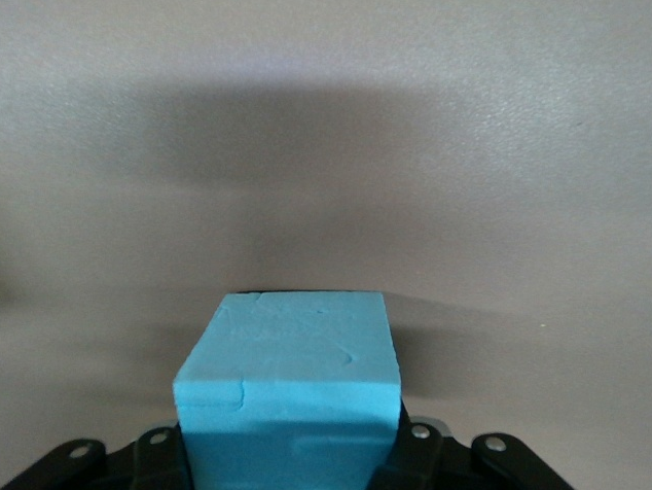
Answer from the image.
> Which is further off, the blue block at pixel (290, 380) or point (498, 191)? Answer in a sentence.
For the blue block at pixel (290, 380) versus point (498, 191), the deeper object is point (498, 191).
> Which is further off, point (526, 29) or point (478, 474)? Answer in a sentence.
For point (526, 29) versus point (478, 474), the deeper object is point (526, 29).
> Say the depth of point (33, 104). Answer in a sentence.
The camera sees point (33, 104) at a depth of 0.150 metres.
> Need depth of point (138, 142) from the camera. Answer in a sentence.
Measured from the camera, point (138, 142) is 0.150 metres away.
